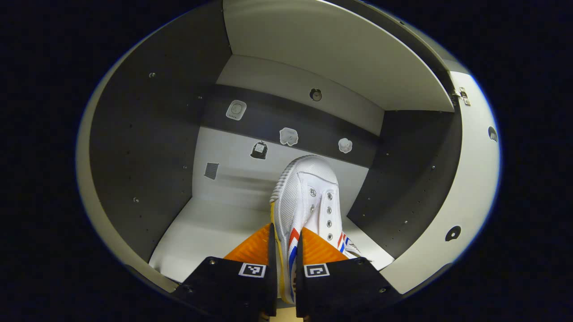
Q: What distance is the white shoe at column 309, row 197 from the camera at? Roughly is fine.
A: I'd estimate 15 cm.
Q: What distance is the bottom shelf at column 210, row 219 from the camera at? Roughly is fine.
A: I'd estimate 26 cm.
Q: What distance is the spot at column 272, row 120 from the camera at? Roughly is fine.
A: I'd estimate 31 cm.
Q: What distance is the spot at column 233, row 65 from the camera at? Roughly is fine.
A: I'd estimate 25 cm.
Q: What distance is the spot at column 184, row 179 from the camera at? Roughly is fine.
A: I'd estimate 25 cm.
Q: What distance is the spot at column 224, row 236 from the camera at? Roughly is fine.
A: I'd estimate 23 cm.
